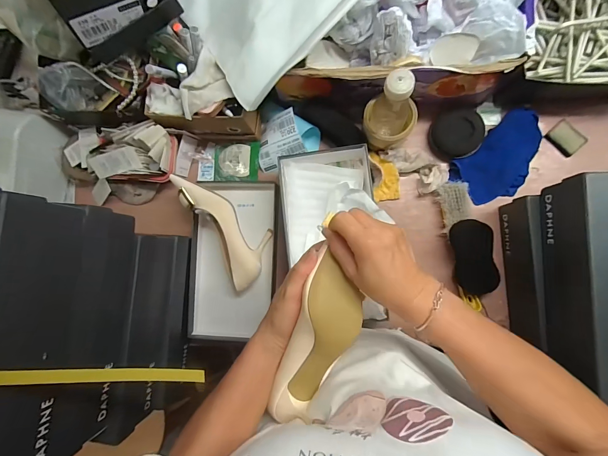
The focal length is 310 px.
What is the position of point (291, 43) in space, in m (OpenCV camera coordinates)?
(-0.018, -0.272, 0.453)

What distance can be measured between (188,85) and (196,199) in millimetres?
190

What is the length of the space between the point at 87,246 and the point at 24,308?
9.0 centimetres

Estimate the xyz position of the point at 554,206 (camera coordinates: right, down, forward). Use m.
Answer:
(0.363, -0.031, 0.445)

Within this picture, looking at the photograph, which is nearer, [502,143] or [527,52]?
[527,52]

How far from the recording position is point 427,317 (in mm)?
306

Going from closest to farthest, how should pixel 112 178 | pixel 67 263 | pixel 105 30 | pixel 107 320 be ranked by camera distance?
pixel 67 263 → pixel 107 320 → pixel 105 30 → pixel 112 178

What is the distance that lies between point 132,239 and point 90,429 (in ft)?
0.810

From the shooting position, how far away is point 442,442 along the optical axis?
216mm

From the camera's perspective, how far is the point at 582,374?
0.391 m

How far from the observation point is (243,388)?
347 mm

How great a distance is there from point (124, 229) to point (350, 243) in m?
0.318

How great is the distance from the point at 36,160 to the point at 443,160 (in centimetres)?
78.0

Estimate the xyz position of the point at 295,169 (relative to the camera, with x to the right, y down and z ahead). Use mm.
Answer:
(-16, -108, 564)

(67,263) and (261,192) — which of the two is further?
(261,192)

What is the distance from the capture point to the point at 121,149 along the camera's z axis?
57.9 cm

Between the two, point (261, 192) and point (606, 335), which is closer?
point (606, 335)

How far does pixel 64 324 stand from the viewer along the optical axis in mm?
341

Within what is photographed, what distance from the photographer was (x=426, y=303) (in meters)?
0.308

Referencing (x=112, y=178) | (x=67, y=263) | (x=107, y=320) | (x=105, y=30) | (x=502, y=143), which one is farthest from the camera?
(x=112, y=178)

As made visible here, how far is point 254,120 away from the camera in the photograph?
1.913 feet

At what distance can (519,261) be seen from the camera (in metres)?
0.517

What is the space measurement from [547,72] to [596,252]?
324 mm
